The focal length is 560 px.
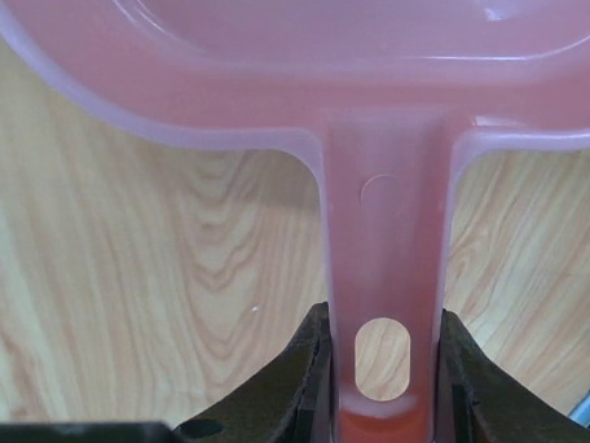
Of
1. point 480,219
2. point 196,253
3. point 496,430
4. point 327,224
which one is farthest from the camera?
point 196,253

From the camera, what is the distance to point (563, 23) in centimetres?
11.9

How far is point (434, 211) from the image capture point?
0.11m

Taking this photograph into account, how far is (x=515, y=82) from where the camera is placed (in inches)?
4.53

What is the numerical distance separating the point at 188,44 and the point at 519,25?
7.4 centimetres

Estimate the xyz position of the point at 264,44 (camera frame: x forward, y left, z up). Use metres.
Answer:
(0.130, 0.006, 0.039)

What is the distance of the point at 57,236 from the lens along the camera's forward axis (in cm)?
20.1

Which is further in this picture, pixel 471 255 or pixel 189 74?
pixel 471 255

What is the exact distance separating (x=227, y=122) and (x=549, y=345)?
170mm

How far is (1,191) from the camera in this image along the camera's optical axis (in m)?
0.19

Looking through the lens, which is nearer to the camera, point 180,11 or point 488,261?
point 180,11

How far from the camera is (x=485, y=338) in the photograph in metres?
0.21

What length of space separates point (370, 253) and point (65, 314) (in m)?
0.16

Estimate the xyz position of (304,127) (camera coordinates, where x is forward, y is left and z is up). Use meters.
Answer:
(0.104, -0.002, 0.017)

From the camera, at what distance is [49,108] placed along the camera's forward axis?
0.550 feet

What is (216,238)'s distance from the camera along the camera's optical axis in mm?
194

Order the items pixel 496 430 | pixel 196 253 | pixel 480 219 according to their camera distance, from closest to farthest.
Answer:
pixel 496 430, pixel 480 219, pixel 196 253

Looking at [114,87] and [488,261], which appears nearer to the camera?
[114,87]

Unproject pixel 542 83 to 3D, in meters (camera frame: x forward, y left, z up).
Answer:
(0.114, -0.052, 0.030)

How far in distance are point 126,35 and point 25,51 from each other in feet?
0.09

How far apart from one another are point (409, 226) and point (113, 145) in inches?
3.97

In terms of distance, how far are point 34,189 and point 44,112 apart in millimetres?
30

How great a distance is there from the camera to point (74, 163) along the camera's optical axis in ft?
0.59
